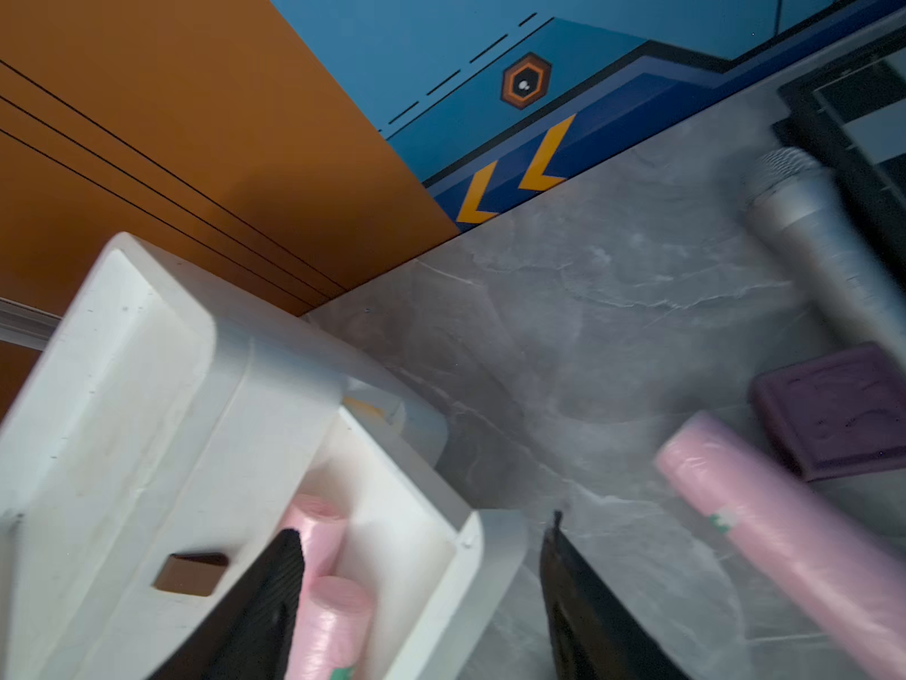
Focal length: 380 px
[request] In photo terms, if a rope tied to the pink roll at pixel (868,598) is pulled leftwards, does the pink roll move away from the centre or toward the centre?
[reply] toward the centre
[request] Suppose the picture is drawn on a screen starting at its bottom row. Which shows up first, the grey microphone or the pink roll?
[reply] the pink roll
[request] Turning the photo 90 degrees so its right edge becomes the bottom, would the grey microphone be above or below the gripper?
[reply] below
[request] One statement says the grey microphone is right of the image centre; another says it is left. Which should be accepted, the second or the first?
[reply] the first
